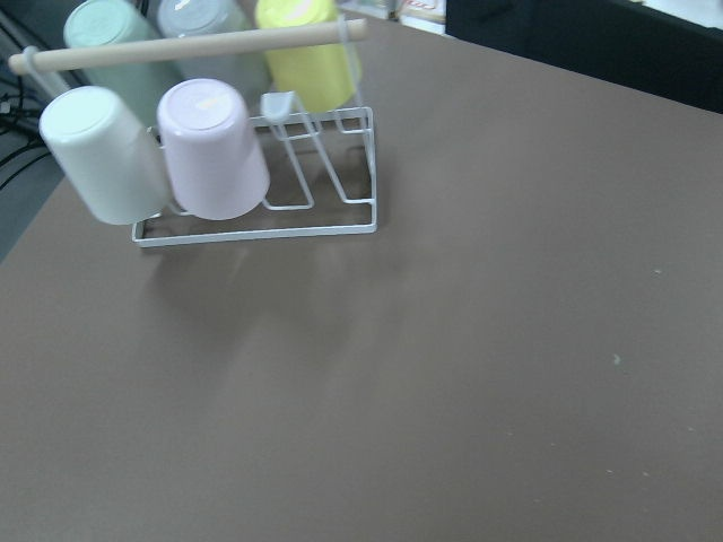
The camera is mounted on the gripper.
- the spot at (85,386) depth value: 45 cm.
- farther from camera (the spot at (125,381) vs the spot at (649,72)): The spot at (649,72).
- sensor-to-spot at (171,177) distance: 39 cm.
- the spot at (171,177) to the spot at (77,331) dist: 19 cm.
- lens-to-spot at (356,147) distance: 51 cm.
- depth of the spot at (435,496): 39 cm.
